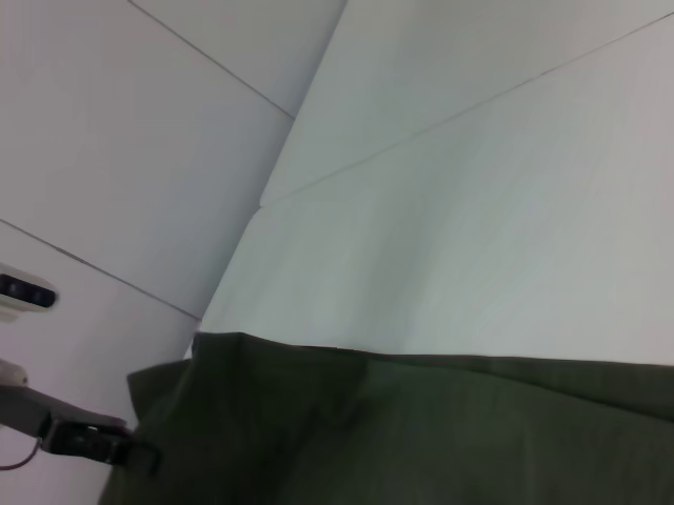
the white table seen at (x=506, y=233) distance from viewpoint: 485 mm
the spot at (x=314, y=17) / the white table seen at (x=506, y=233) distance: 868 mm
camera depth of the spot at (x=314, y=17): 1216 mm
